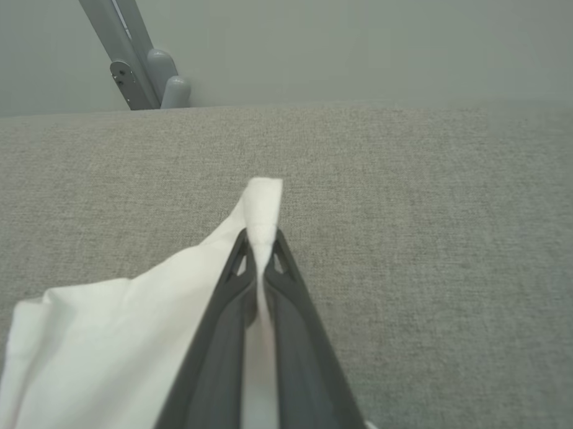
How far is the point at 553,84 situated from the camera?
0.504 metres

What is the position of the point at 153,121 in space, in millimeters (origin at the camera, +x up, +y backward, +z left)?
(63, -196, 89)

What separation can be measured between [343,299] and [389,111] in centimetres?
13.3

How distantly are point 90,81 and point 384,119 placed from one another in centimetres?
49.8

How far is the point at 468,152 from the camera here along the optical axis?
182 millimetres

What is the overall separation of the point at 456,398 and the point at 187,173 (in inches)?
6.06

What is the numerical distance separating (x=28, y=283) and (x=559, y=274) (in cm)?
23.4

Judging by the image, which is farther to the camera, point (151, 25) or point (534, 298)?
point (151, 25)

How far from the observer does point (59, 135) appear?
0.611ft

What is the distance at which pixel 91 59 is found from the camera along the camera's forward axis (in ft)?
1.423

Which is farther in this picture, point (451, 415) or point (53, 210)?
point (53, 210)

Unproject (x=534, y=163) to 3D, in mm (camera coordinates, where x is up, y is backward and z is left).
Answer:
(28, -180, -136)

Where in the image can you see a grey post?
[132, 57]

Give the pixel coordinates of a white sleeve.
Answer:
(132,324)

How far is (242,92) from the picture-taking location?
511mm

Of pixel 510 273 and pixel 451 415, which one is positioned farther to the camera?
pixel 510 273

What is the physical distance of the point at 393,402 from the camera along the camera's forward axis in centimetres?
11.0

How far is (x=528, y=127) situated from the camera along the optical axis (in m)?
0.199

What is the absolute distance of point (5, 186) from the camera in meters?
0.157
